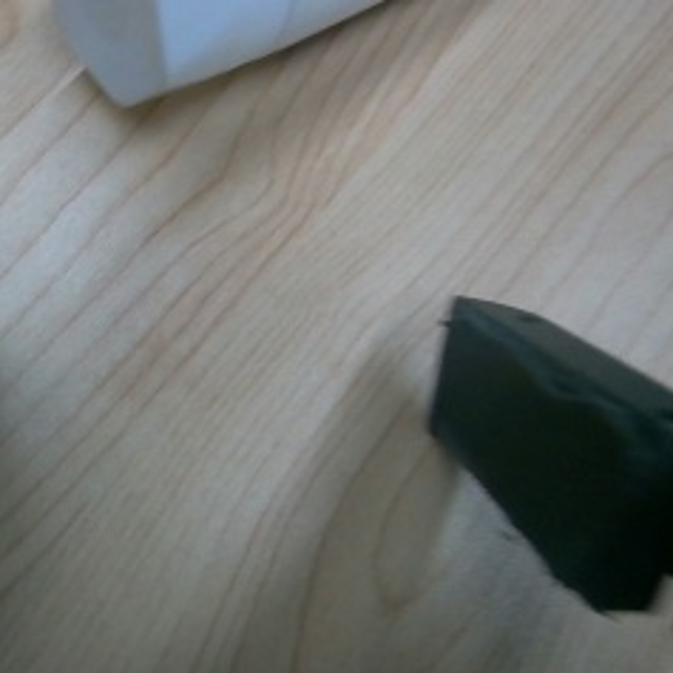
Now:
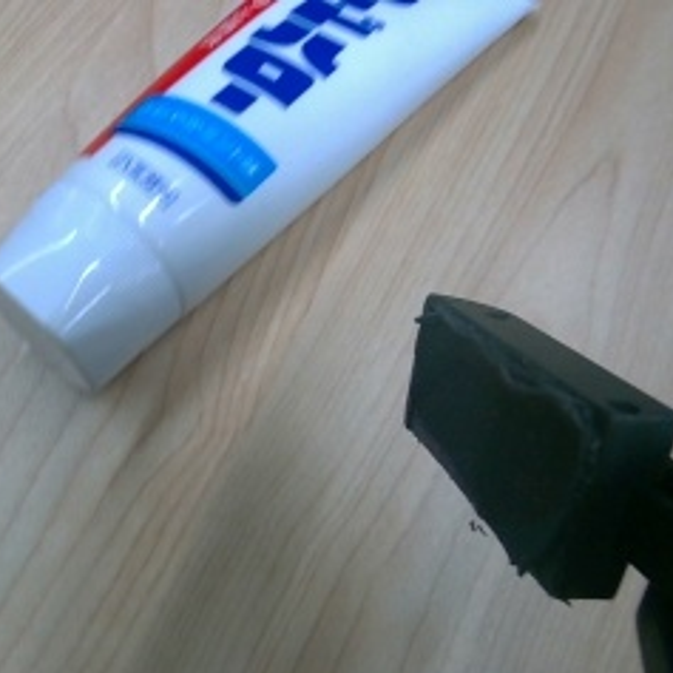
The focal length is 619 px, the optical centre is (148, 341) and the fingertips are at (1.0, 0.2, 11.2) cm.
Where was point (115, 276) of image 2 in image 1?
out of view
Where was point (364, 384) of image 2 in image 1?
[473, 182]
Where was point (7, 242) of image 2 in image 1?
out of view
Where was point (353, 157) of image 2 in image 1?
out of view
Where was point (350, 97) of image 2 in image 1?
out of view
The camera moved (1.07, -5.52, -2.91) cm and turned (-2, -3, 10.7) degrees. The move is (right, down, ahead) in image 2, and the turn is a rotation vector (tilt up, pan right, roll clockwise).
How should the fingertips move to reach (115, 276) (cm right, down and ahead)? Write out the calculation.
In image 1: out of view, so can't triangulate
Estimated depth: about 12.0 cm
Right of the camera = (x - centre x) * depth / focal length = (115 - 148) * 12.0 / 619 = -0.6 cm
Down from the camera = (y - centre y) * depth / focal length = (276 - 341) * 12.0 / 619 = -1.3 cm
From the fingertips = (right, down, depth) - fingertips = (-0.6, -1.3, 12.0) - (1.0, 0.2, 11.2) = (-1.6, -1.5, 0.8) cm
Would the fingertips close on that exact spot? maybe
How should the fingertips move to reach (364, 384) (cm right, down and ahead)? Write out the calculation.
In image 1: (473, 182)
Lens distortion: small
Without the rotation = (473, 182) rotated by (2, 3, -10.7) degrees = (480, 91)
Disparity in y = 91 - 384 = -293 px
Pixels from centre = 91 - 341 = -250 px
Depth = (focal length * move down - pixels from centre * move ahead) / disparity = (619 * (-5.52) - (-250) * (-2.91)) / (-293) = (-3416.88 - 727.5) / (-293) = -4144.38 / (-293) = 14.1 cm
Right of the camera = (x - centre x) * depth / focal length = (364 - 148) * 14.1 / 619 = 4.9 cm
Down from the camera = (y - centre y) * depth / focal length = (384 - 341) * 14.1 / 619 = 1.0 cm
From the fingertips = (right, down, depth) - fingertips = (4.9, 1.0, 14.1) - (1.0, 0.2, 11.2) = (3.9, 0.8, 2.9) cm
Would the fingertips close on that exact spot? no
